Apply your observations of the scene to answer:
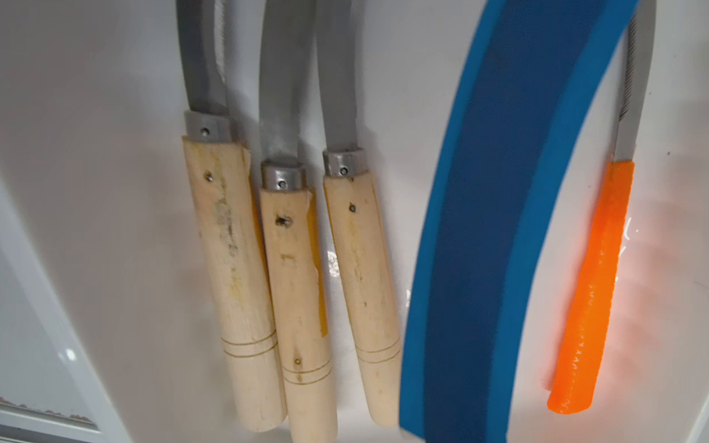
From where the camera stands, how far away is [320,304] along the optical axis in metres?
0.177

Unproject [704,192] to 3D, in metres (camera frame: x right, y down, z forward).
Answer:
(0.153, -0.014, 0.142)

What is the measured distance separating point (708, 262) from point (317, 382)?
18.8 cm

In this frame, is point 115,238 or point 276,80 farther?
point 276,80

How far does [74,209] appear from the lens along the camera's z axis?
12.3cm

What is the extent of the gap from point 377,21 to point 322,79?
0.030 m

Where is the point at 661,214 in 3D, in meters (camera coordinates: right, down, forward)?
(0.150, -0.005, 0.161)

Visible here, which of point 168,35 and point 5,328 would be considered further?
point 5,328

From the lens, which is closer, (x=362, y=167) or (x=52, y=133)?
(x=52, y=133)

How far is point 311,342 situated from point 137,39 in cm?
12.2

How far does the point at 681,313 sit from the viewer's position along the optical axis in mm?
151

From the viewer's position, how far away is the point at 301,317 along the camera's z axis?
17.3 centimetres

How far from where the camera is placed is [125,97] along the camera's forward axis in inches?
6.22

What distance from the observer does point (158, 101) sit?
0.545 ft

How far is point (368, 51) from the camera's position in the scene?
0.161m

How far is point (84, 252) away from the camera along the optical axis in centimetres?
12.4

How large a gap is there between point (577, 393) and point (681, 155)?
0.450 ft
